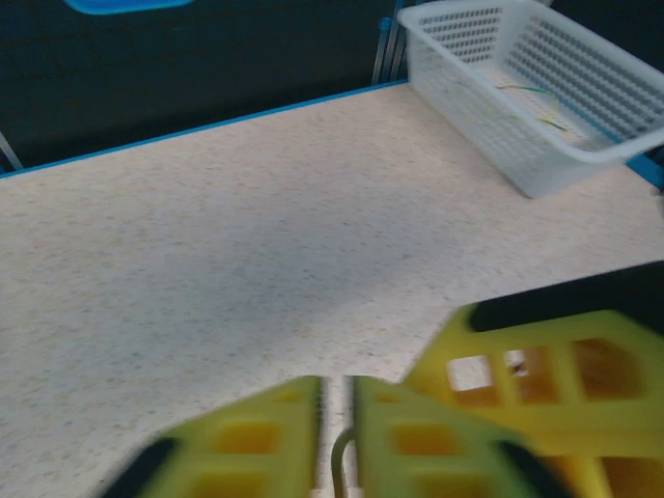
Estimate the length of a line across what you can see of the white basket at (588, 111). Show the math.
Actual size ~ 33.8 cm
Edge pixels: (399, 17), (630, 156)
Apparent size = sqrt((630 - 399)**2 + (156 - 17)**2) = 270 px
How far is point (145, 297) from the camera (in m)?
0.372
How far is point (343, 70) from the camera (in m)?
0.602
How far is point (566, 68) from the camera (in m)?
0.610
